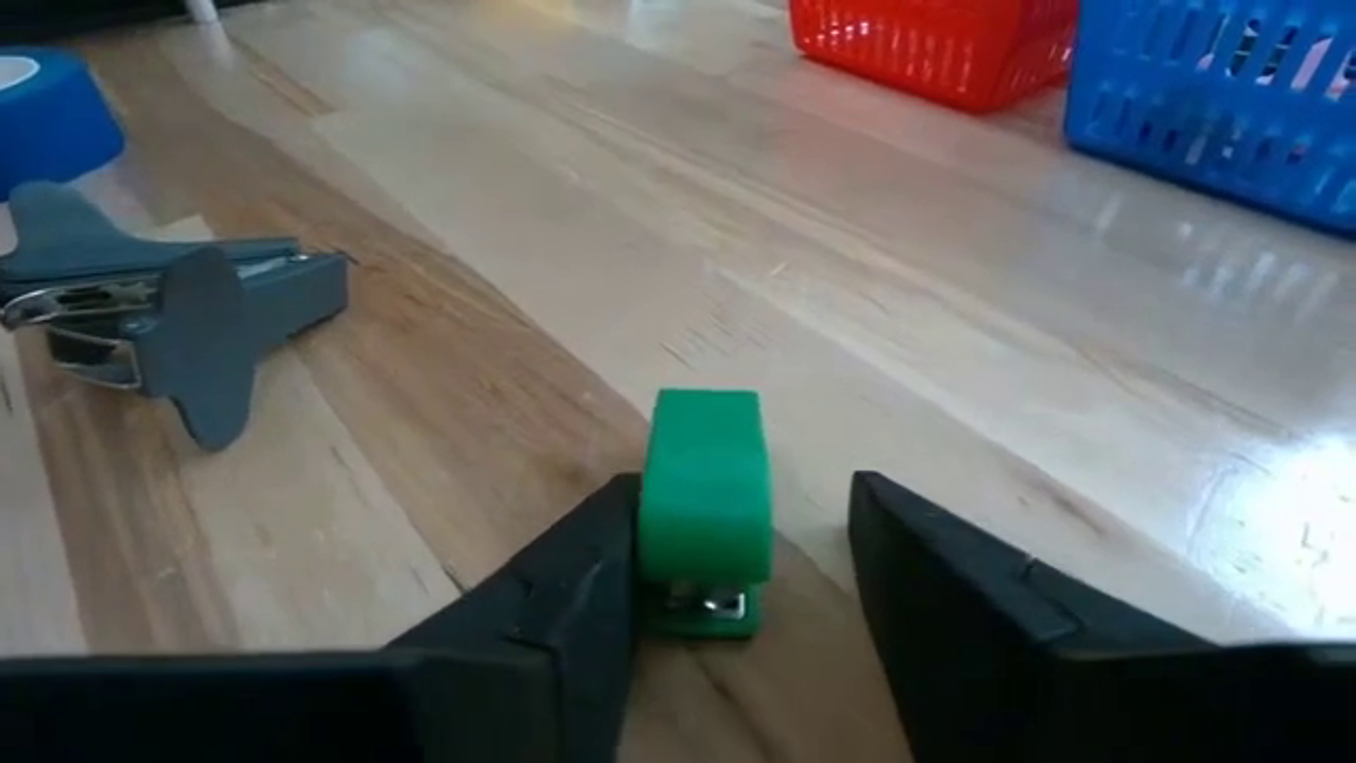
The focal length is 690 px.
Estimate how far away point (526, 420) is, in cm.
12.7
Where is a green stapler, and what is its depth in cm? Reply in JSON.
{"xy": [704, 505], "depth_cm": 8.7}
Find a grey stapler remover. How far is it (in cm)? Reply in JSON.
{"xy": [157, 318], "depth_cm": 10.9}
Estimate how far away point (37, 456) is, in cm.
11.9
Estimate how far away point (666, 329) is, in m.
0.146
